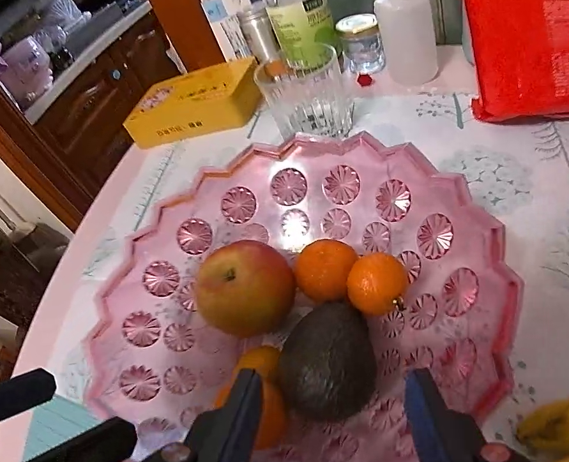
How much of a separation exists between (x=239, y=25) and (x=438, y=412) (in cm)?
50.8

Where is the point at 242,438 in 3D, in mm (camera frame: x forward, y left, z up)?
(86, 11, -50)

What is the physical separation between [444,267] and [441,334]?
42mm

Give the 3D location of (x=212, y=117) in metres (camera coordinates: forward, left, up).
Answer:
(0.465, 0.091, 0.141)

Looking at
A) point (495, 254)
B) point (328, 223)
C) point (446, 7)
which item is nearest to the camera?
point (495, 254)

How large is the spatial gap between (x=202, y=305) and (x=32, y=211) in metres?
1.271

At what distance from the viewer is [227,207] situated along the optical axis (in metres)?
0.313

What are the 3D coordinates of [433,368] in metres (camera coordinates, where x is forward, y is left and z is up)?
(0.191, -0.080, -0.074)

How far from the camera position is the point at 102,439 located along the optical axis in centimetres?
12.1

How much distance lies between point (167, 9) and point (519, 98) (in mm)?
538

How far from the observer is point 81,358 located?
1.095ft

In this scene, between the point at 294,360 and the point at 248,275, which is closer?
the point at 294,360

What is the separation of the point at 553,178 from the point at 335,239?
0.663 feet

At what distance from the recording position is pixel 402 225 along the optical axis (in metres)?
0.256

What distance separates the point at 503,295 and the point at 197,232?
22.9 cm

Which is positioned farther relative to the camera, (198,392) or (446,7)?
(446,7)

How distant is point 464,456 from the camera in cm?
6.8

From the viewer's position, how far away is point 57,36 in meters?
1.128

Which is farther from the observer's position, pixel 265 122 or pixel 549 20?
pixel 265 122

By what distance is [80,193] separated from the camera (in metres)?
1.150

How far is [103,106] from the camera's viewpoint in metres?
1.305

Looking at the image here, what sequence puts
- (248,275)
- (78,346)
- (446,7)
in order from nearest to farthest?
(248,275), (78,346), (446,7)

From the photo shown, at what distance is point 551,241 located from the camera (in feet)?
0.798
